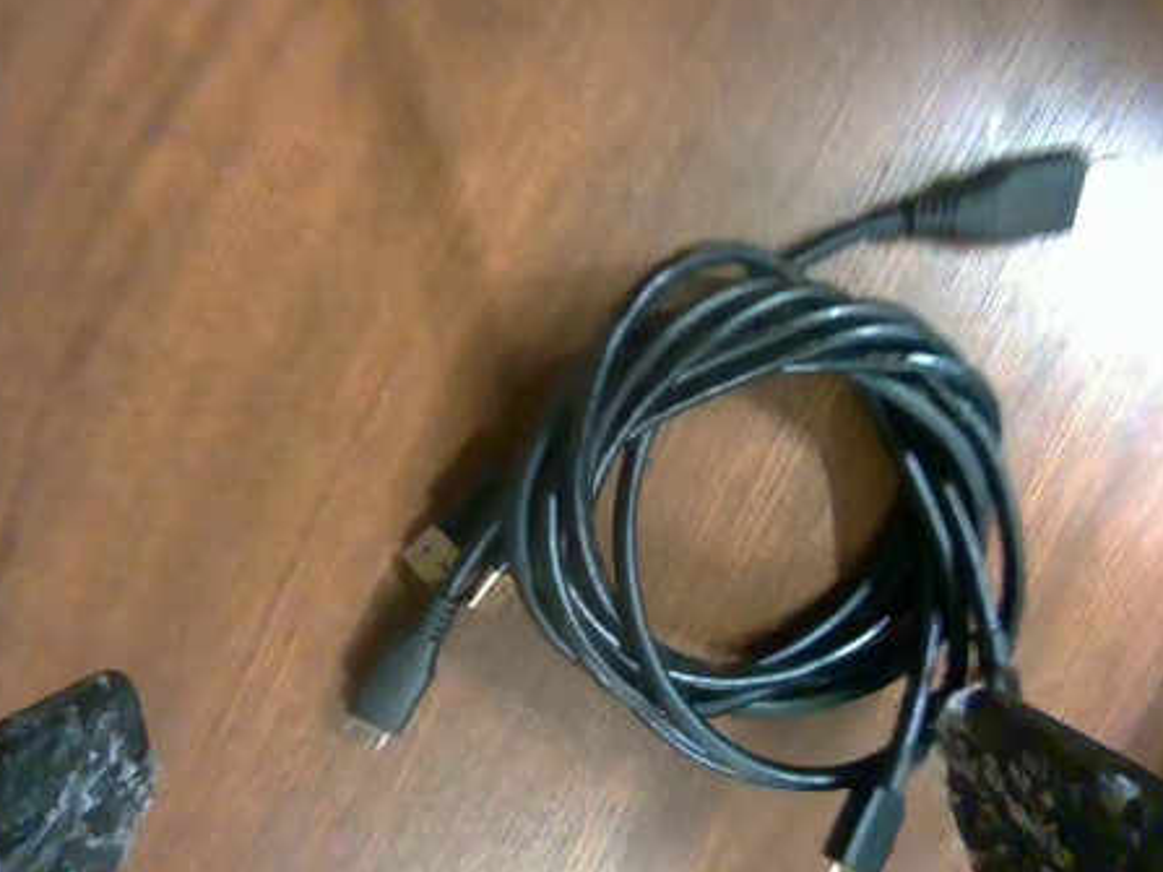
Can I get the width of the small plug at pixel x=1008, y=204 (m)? ~0.019 m
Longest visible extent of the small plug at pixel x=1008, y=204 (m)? ~0.045 m
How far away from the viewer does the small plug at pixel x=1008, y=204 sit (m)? ~0.212 m
